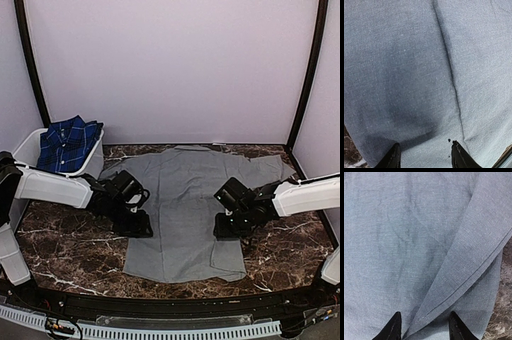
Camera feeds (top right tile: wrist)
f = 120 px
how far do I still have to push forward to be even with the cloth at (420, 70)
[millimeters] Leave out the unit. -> 21
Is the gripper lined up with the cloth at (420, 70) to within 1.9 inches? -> No
